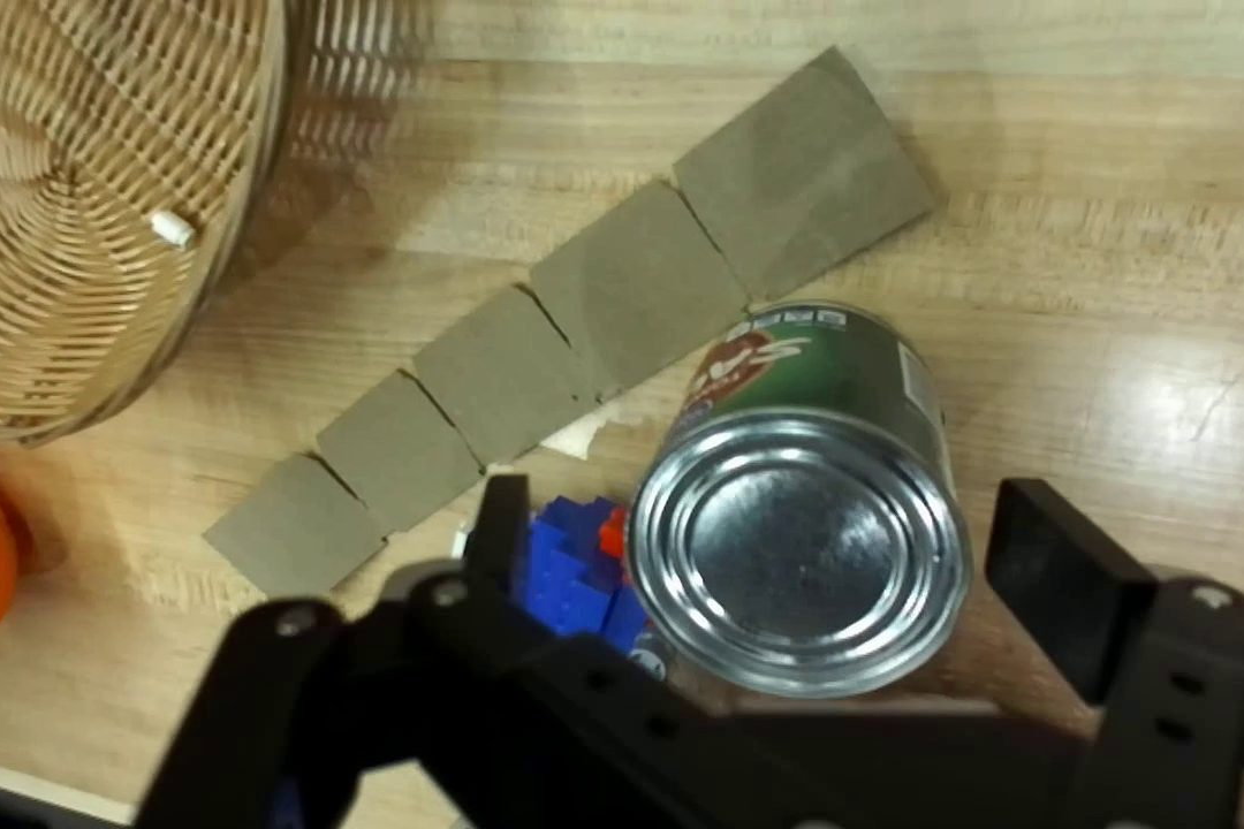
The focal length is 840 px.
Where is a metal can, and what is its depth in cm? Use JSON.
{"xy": [797, 537], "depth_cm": 15.6}
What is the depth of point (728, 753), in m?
0.077
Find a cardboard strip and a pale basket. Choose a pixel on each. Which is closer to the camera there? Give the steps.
Cardboard strip: at (803, 185), depth ≈ 20.2 cm
Pale basket: at (76, 116), depth ≈ 25.4 cm
Compare the depths: 20.2 < 25.4
Answer: cardboard strip
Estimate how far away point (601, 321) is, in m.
0.238
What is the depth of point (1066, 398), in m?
0.214
